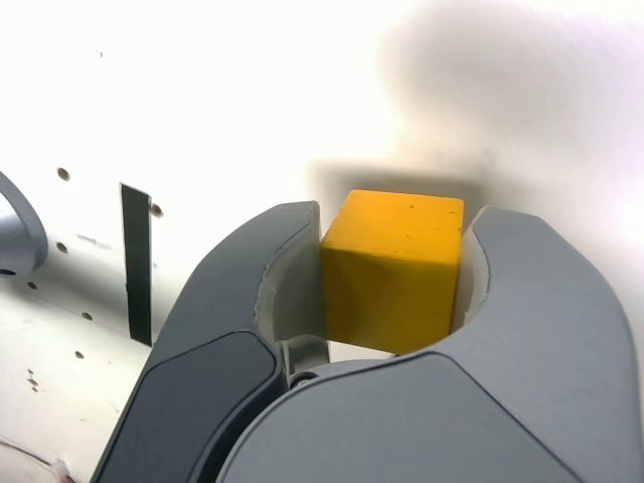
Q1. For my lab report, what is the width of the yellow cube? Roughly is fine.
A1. About 0.04 m

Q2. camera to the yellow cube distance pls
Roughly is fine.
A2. About 0.11 m

